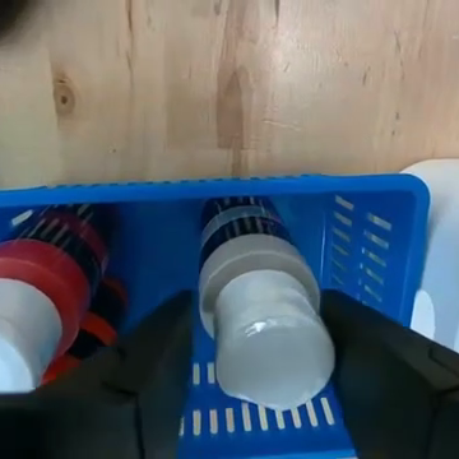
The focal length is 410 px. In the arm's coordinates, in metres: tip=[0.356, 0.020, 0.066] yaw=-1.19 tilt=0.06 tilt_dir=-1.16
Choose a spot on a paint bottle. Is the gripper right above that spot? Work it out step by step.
Paint bottle: pixel (263, 324)
Spot straight below the gripper: (261, 305)
Offset right in the picture ≈ -0.002 m
Offset up in the picture ≈ 0.007 m (as if seen from straight overhead; perspective puts the point's pixel below the landing spot)
Picture right, in the arm's axes = (cos(yaw), sin(yaw)) = (cos(-1.19), sin(-1.19)) = (0.372, -0.928)
Picture up, in the arm's axes = (-sin(yaw), cos(yaw)) = (0.928, 0.372)
Move = offset right × picture right + offset up × picture up = -0.002 × (0.372, -0.928) + 0.007 × (0.928, 0.372) = (0.006, 0.004) m
New position = tip + move = (0.356, 0.020) + (0.006, 0.004) = (0.362, 0.024) m
Length of the move = √(0.006² + 0.004²) = 0.007 m
Lined up (within 0.02 m)? 0.007 < 0.02, so yes
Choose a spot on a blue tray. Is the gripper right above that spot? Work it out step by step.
Blue tray: pixel (353, 217)
Spot straight below the gripper: (261, 305)
Offset right in the picture ≈ 0.044 m
Offset up in the picture ≈ 0.006 m
Picture right, in the arm's axes = (cos(yaw), sin(yaw)) = (cos(-1.19), sin(-1.19)) = (0.372, -0.928)
Picture up, in the arm's axes = (-sin(yaw), cos(yaw)) = (0.928, 0.372)
Move = offset right × picture right + offset up × picture up = 0.044 × (0.372, -0.928) + 0.006 × (0.928, 0.372) = (0.022, -0.039) m
New position = tip + move = (0.356, 0.020) + (0.022, -0.039) = (0.378, -0.019) m
Length of the move = √(0.022² + (-0.039)²) = 0.045 m
Lined up (within 0.02 m)? 0.045 ≥ 0.02, so no
